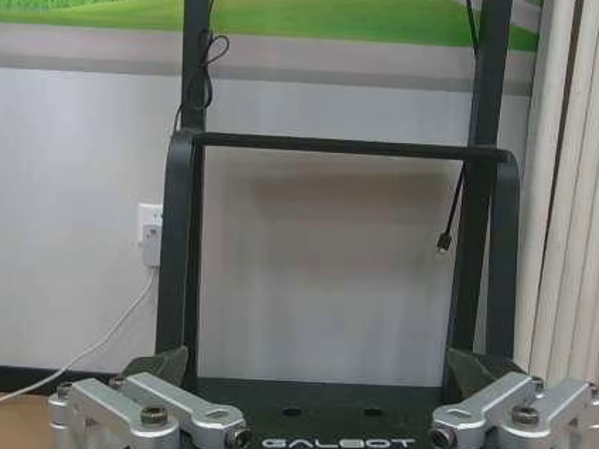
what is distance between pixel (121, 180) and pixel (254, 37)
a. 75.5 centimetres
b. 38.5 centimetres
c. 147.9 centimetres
b.
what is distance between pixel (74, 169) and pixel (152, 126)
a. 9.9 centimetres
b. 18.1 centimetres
b.
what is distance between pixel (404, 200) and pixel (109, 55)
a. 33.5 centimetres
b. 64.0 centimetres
b.
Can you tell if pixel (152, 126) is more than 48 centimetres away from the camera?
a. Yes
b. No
a.
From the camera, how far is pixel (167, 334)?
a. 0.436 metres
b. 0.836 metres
b.
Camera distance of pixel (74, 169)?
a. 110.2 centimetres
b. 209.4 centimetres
a.
